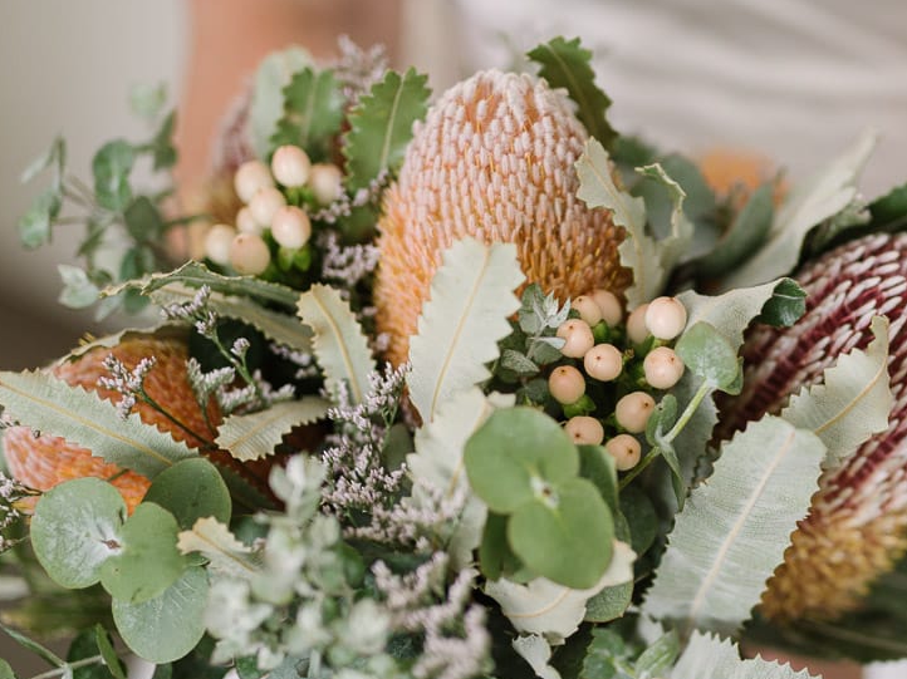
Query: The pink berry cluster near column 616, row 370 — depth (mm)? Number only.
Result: 561
